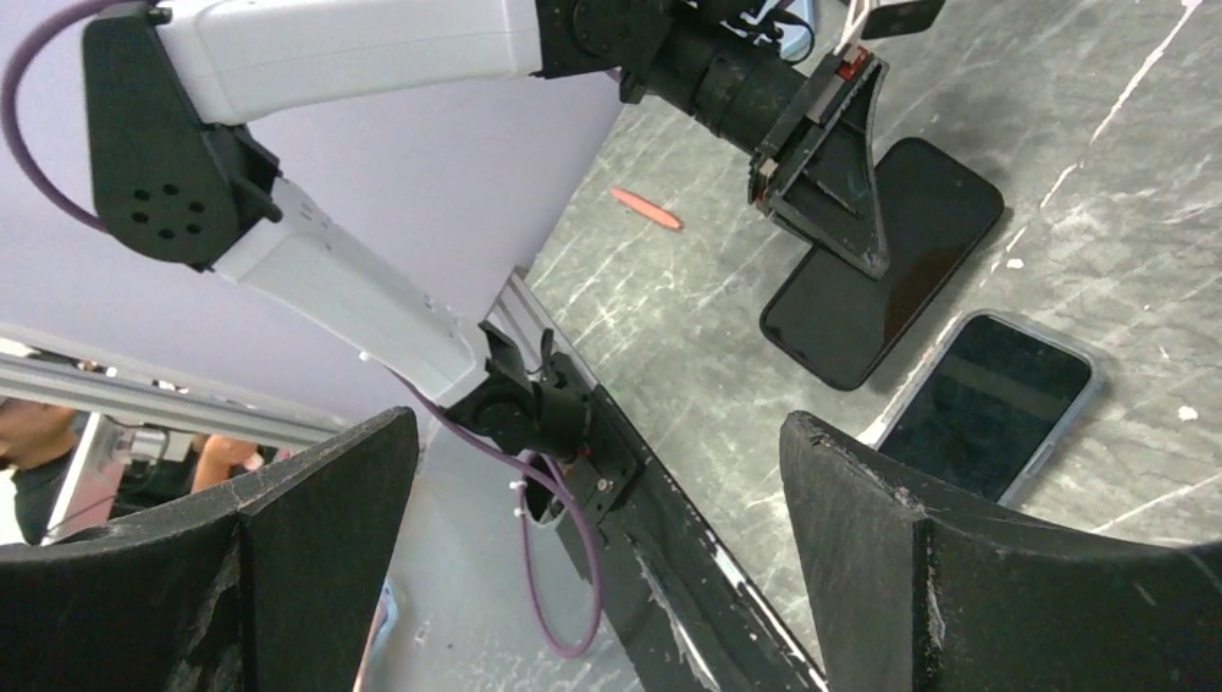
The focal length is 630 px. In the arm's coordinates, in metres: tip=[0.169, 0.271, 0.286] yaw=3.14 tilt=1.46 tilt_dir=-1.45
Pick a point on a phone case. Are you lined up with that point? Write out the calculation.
Phone case: at (1058, 339)
Spot straight below the gripper: (1025, 568)
Offset right in the image ≈ 0.049 m
Offset up in the image ≈ 0.108 m
Image right, in the arm's axes = (cos(yaw), sin(yaw)) = (cos(3.14), sin(3.14)) = (-1.000, 0.002)
Image up, in the arm's axes = (-sin(yaw), cos(yaw)) = (-0.002, -1.000)
Move = offset right · image right + offset up · image up = 0.049 · (-1.000, 0.002) + 0.108 · (-0.002, -1.000) = (-0.049, -0.108) m
Goal = tip + move = (0.169, 0.271) + (-0.049, -0.108) = (0.120, 0.163) m
Length of the move = √((-0.049)² + (-0.108)²) = 0.119 m
Lined up (within 0.02 m)? 0.119 ≥ 0.02, so no
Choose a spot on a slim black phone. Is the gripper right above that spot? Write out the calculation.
Slim black phone: at (837, 316)
Spot straight below the gripper: (1025, 568)
Offset right in the image ≈ -0.062 m
Offset up in the image ≈ 0.170 m
Image right, in the arm's axes = (cos(yaw), sin(yaw)) = (cos(3.14), sin(3.14)) = (-1.000, 0.002)
Image up, in the arm's axes = (-sin(yaw), cos(yaw)) = (-0.002, -1.000)
Move = offset right · image right + offset up · image up = -0.062 · (-1.000, 0.002) + 0.170 · (-0.002, -1.000) = (0.062, -0.170) m
Goal = tip + move = (0.169, 0.271) + (0.062, -0.170) = (0.231, 0.101) m
Length of the move = √(0.062² + (-0.170)²) = 0.181 m
Lined up (within 0.02 m)? 0.181 ≥ 0.02, so no
